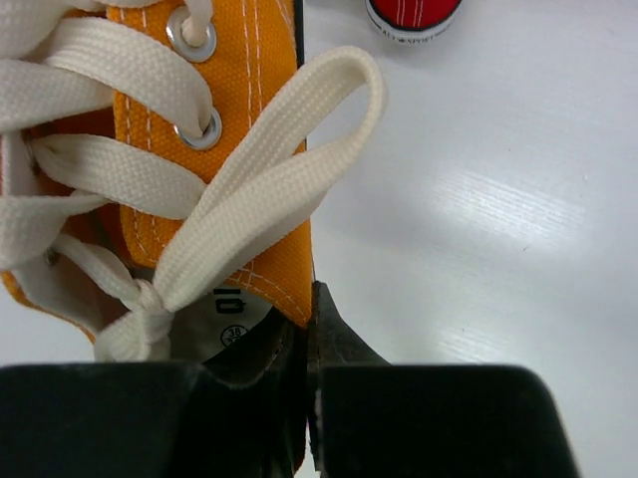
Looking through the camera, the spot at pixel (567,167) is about 11.5 inches away.
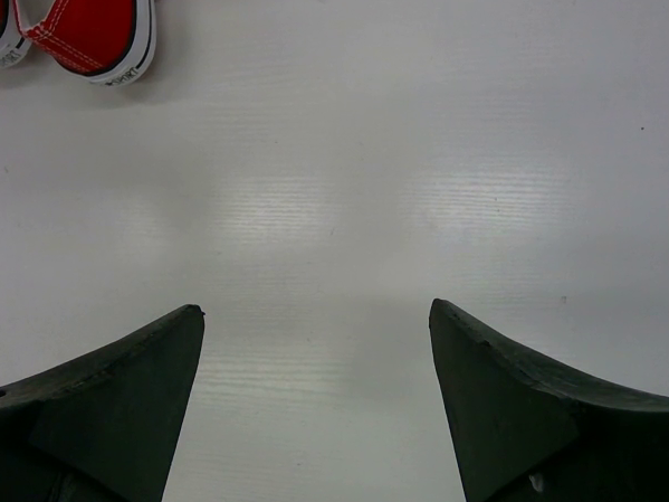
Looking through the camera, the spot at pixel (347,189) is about 12.4 inches away.
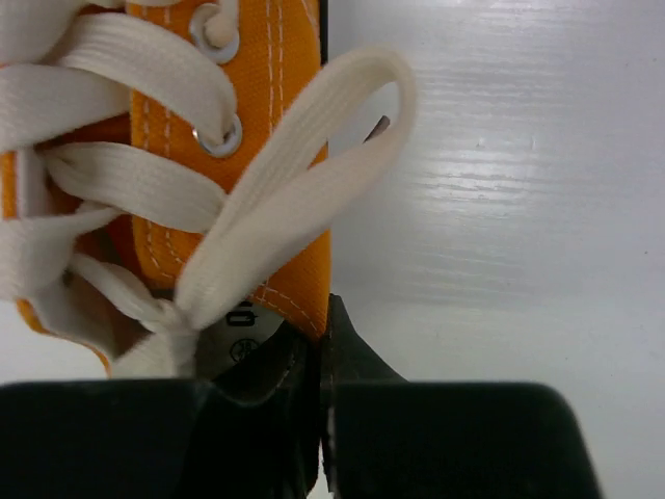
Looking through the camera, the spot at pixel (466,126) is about 5.0 inches away.
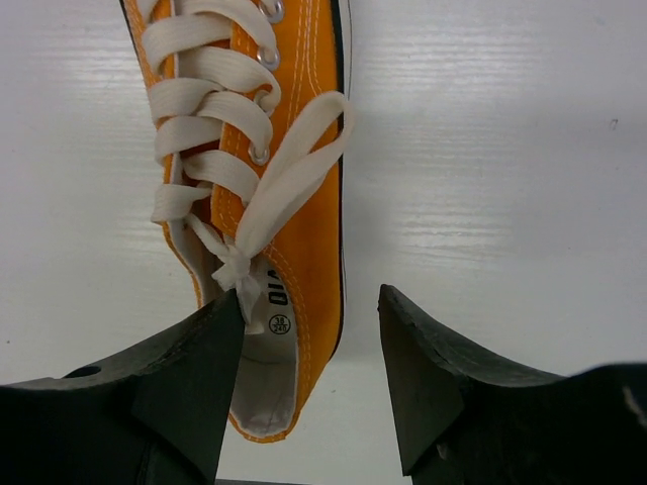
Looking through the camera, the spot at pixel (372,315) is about 8.7 inches away.
